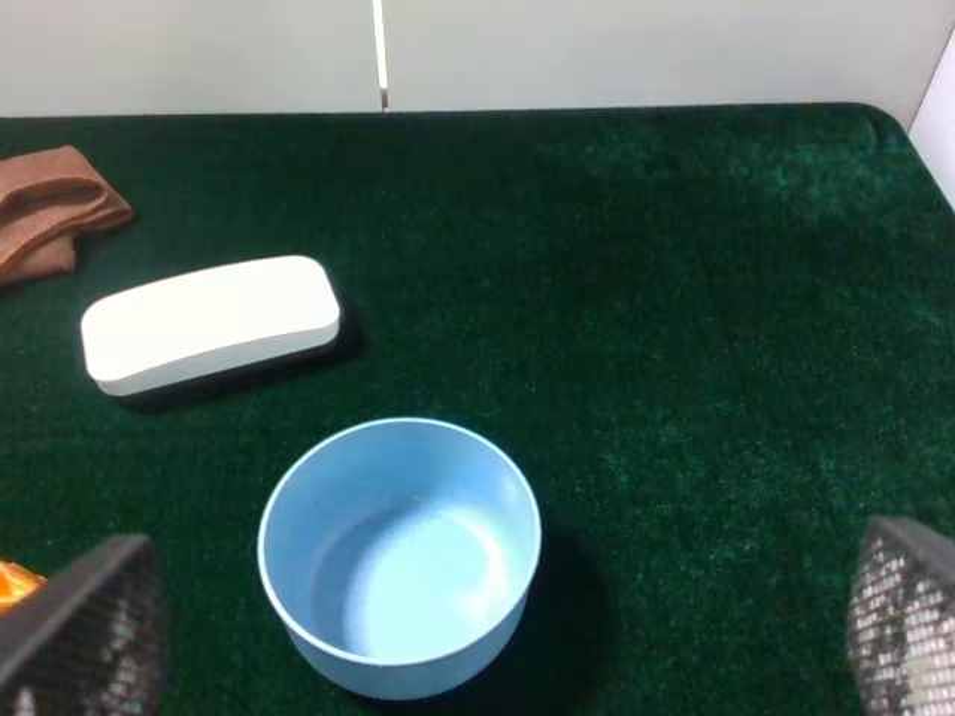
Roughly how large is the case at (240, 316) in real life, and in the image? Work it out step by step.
Real span ≈ 13.4 cm
Edges: (83, 354), (336, 294)
Apparent span = √((336 − 83)² + (354 − 294)²) = 260 px
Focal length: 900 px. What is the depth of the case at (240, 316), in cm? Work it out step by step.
Distance from the camera = focal length × real span / apparent span = 900 × 13.4 / 260 = 46.4 cm
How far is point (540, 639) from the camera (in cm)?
39.4
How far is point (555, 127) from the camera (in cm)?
66.3
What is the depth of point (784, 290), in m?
0.55
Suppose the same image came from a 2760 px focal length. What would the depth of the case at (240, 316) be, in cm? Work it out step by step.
Distance from the camera = focal length × real span / apparent span = 2760 × 13.4 / 260 = 142.2 cm
